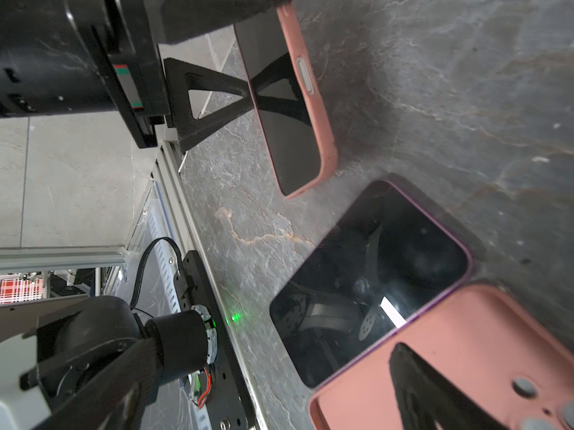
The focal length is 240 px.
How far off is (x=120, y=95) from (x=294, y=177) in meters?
0.104

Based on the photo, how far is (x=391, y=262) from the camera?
0.497 feet

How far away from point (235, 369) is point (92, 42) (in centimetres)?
26.5

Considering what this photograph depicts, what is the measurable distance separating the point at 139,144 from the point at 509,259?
22.5 cm

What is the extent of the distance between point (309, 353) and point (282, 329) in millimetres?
29

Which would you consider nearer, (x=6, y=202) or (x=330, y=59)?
(x=330, y=59)

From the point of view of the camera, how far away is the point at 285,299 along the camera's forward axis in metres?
0.205

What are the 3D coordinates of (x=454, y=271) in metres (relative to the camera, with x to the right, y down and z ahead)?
(0.086, 0.028, 0.131)

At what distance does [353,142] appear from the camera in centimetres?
18.1

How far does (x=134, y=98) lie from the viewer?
0.125 m

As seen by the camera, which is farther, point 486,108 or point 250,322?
point 250,322

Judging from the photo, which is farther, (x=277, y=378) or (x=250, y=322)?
(x=250, y=322)

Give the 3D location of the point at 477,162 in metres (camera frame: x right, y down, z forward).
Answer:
(0.100, -0.026, 0.134)

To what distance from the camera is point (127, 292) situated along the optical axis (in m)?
0.496

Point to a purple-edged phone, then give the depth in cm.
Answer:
(371, 278), 15.9 cm

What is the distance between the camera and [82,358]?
0.532 feet

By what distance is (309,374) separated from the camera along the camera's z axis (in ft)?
0.615

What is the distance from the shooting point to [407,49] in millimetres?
161
